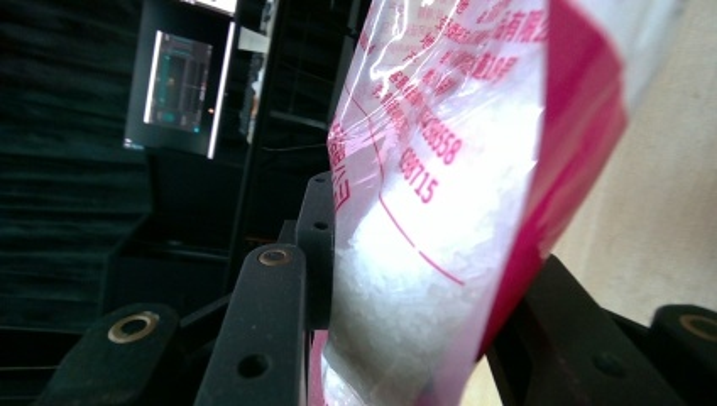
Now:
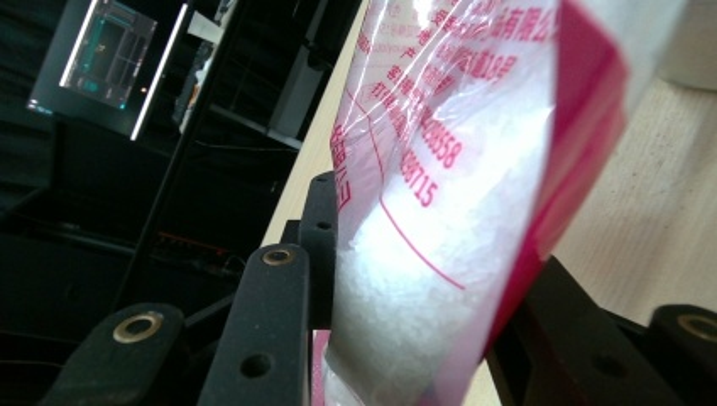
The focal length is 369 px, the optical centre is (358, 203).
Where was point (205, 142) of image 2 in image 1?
[272, 148]
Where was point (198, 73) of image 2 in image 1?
[254, 85]
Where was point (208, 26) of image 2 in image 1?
[256, 38]
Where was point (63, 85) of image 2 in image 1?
[147, 121]
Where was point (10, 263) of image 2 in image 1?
[136, 280]
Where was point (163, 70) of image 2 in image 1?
[224, 88]
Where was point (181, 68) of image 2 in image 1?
[239, 83]
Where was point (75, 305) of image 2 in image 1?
[190, 311]
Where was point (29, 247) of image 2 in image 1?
[147, 266]
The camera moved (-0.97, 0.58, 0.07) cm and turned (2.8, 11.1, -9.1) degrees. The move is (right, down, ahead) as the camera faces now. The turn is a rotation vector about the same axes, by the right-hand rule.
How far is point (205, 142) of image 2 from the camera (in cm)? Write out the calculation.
In image 1: (272, 148)
Lens distortion: small
Without the rotation = (272, 148) rotated by (-2.8, -11.1, 9.1) degrees = (203, 144)
Shift in x = 203 - 205 = -2 px, too small to triangulate
Estimated depth ~ 165.6 cm
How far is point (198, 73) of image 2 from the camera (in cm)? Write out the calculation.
In image 1: (254, 85)
Lens distortion: small
Without the rotation = (254, 85) rotated by (-2.8, -11.1, 9.1) degrees = (195, 75)
Shift in x = 195 - 198 = -3 px, too small to triangulate
Estimated depth ~ 143.2 cm
